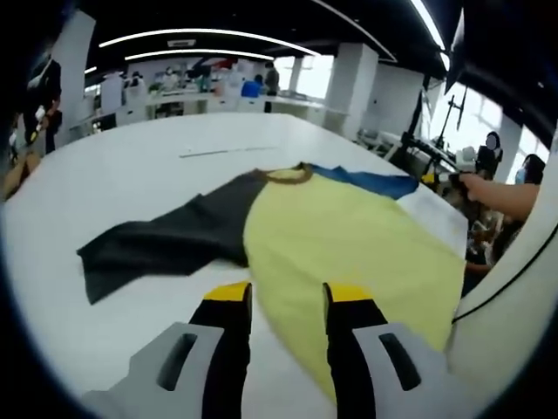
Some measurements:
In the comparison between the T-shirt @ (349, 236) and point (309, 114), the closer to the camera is the T-shirt @ (349, 236).
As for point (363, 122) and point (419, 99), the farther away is point (363, 122).
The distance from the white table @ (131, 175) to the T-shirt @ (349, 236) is 17.3 inches.
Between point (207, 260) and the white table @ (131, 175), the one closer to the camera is point (207, 260).
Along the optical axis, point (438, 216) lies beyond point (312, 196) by 2.2 inches.
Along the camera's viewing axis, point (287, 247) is 8.8 inches out.
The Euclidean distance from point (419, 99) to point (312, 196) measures 31.6 inches.
